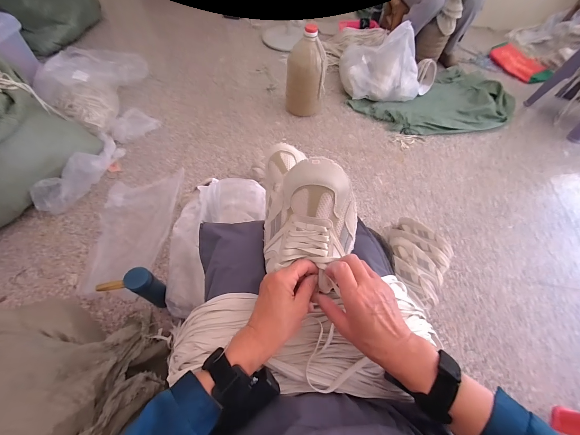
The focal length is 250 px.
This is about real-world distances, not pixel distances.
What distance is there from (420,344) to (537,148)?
163.3 cm

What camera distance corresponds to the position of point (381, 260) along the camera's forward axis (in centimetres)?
41.9

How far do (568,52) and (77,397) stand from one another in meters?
2.987

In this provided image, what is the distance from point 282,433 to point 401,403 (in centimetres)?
16.6

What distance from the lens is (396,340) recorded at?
28.1cm

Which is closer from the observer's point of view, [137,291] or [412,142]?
[137,291]

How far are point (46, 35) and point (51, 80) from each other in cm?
62.8

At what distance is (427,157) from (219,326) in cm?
128.8

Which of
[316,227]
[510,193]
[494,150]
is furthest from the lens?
[494,150]

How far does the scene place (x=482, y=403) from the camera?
243mm

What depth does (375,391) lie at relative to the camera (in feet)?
1.070

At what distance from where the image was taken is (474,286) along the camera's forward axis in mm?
906

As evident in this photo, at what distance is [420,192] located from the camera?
112.2cm

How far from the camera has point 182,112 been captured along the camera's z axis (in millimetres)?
1320

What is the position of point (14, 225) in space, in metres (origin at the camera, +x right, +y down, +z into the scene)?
(-1.008, 0.030, 0.909)

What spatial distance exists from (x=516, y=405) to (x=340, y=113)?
4.634 feet

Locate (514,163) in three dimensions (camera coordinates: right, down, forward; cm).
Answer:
(112.6, -26.8, 124.8)

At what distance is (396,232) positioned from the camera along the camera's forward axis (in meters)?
0.928

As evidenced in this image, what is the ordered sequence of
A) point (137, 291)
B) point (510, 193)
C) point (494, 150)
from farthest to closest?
1. point (494, 150)
2. point (510, 193)
3. point (137, 291)

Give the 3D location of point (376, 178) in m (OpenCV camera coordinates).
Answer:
(0.404, -0.181, 1.158)

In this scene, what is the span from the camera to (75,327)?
23.20 inches

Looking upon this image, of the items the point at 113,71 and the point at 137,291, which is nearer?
the point at 137,291

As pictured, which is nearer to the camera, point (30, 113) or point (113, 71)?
point (30, 113)
